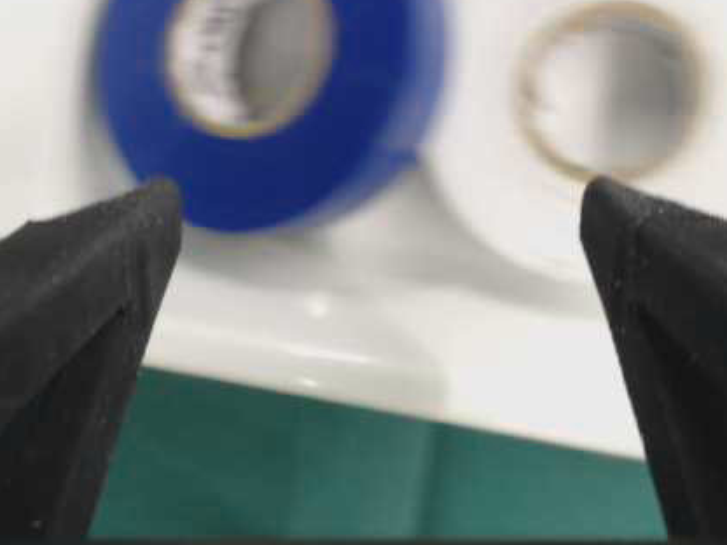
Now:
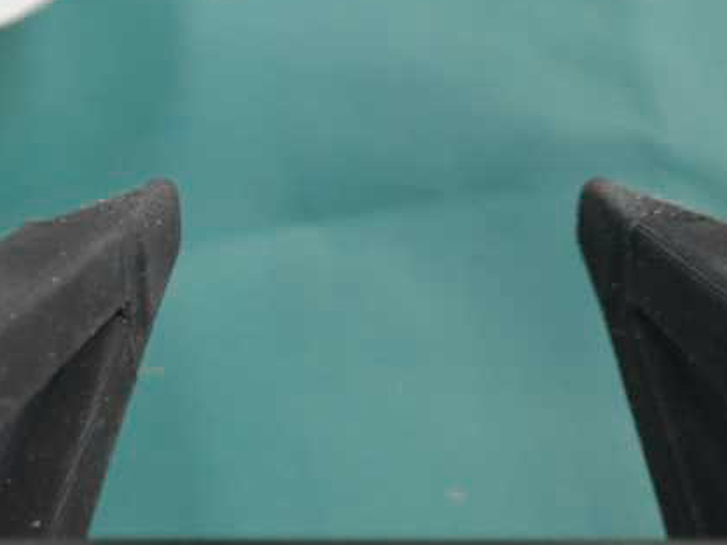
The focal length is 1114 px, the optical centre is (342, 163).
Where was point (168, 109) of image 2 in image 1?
out of view
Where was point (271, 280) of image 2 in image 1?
out of view
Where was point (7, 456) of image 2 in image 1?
on the gripper
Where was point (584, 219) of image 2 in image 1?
on the gripper
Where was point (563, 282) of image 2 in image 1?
out of view
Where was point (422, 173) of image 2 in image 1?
out of view
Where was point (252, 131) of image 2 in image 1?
out of view
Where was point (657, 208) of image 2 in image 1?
on the gripper
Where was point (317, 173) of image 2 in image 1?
out of view
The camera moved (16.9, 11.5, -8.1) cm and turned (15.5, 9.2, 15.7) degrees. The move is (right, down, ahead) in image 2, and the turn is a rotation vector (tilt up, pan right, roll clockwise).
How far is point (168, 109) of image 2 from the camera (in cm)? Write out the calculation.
Match in image 1: out of view, so can't triangulate
Depth by eye ≈ 29.3 cm
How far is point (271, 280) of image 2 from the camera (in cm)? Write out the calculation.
Match in image 1: out of view, so can't triangulate
Depth by eye ≈ 27.9 cm
